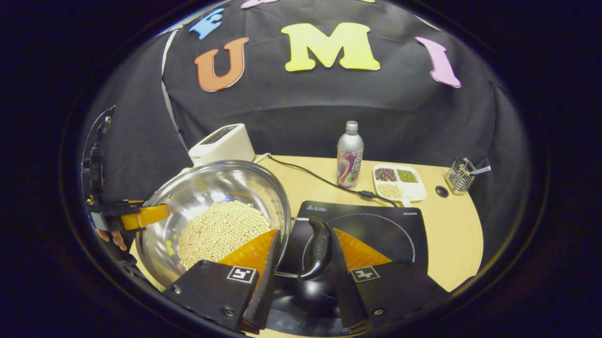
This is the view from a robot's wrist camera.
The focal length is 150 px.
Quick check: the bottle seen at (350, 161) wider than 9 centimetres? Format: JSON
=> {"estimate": false}
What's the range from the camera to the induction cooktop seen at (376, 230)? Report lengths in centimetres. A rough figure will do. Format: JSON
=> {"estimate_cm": 23}
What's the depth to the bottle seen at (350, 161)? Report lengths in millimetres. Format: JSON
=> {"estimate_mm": 350}
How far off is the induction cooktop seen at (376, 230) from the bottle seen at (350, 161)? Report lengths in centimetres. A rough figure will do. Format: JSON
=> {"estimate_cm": 19}
